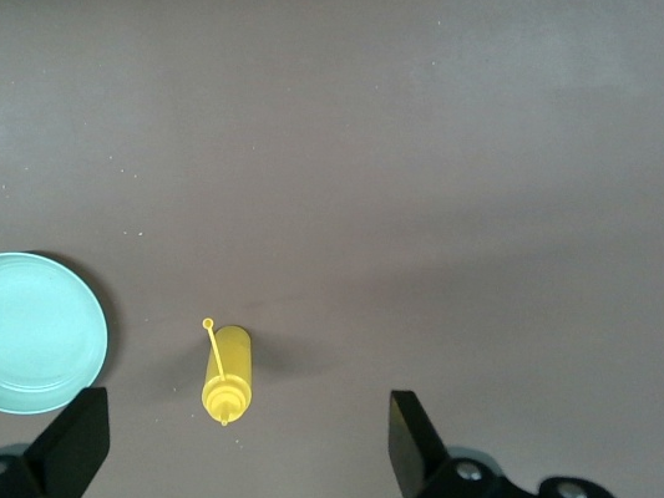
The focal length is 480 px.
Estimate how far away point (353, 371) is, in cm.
61.6
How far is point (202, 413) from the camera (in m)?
0.61
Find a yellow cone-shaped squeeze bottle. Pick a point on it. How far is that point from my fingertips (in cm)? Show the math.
Where the fingertips would meet: at (254, 401), depth ≈ 16.4 cm
Yellow cone-shaped squeeze bottle: at (228, 374), depth ≈ 46.5 cm
Forward = object depth − fingertip depth = 46.5 − 16.4 = 30.1 cm
Right of the fingertips ≈ -4.5 cm
Down from the fingertips ≈ 8.3 cm
Straight-line distance = √(forward² + right² + down²) = √(30.1² + (-4.5)² + 8.3²) = 31.5 cm
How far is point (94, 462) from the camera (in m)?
0.14
